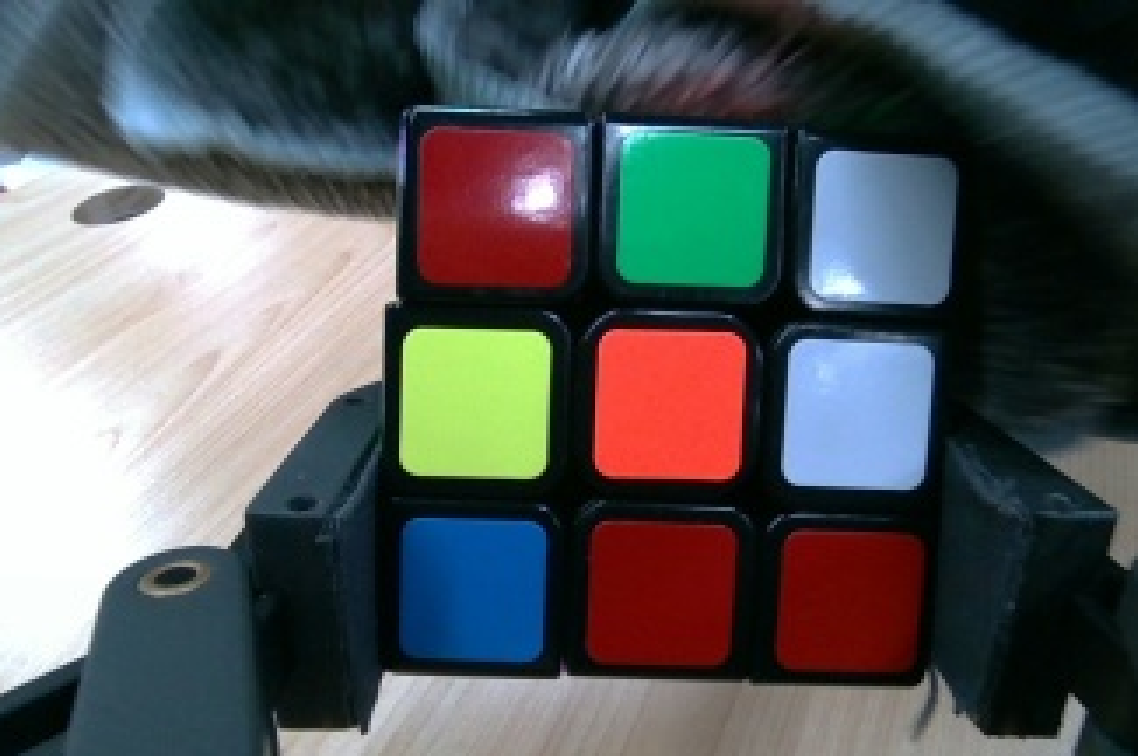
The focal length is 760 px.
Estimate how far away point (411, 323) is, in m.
0.08
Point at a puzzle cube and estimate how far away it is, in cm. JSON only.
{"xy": [667, 393], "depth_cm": 8.3}
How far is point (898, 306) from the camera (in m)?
0.08
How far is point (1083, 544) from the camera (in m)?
0.07
